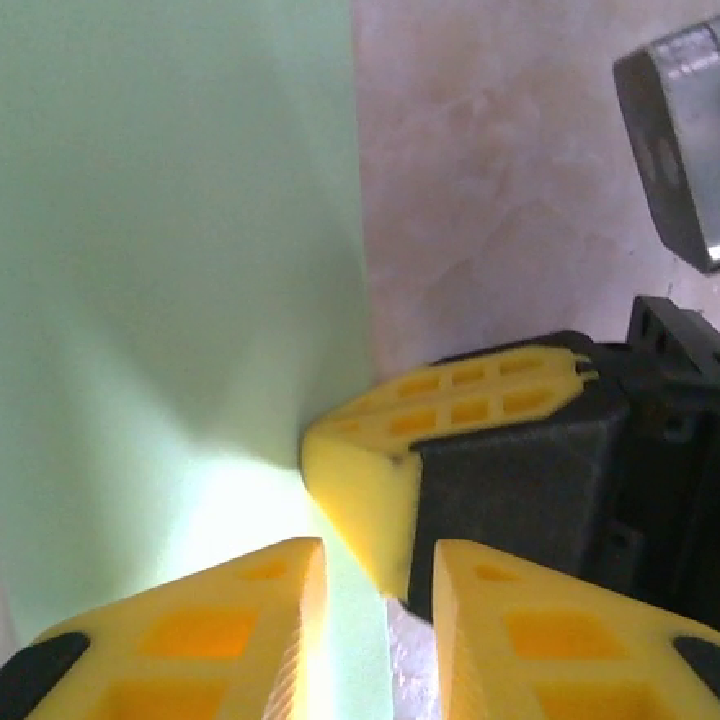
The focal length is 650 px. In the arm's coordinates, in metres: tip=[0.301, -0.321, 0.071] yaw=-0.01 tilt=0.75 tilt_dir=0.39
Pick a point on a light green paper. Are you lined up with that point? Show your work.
Light green paper: pixel (115, 116)
Spot straight below the gripper: (207, 458)
Gap right in the picture ≈ -0.016 m
Gap up in the picture ≈ 0.068 m
Picture right, in the arm's axes = (cos(yaw), sin(yaw)) = (cos(-0.01), sin(-0.01)) = (1.000, -0.010)
Picture up, in the arm's axes = (-sin(yaw), cos(yaw)) = (0.010, 1.000)
Move = gap right × picture right + gap up × picture up = -0.016 × (1.000, -0.010) + 0.068 × (0.010, 1.000) = (-0.015, 0.068) m
New position = tip + move = (0.301, -0.321) + (-0.015, 0.068) = (0.286, -0.253) m
Distance to move = √((-0.015)² + 0.068²) = 0.070 m
Lined up (within 0.02 m)? 0.070 ≥ 0.02, so no
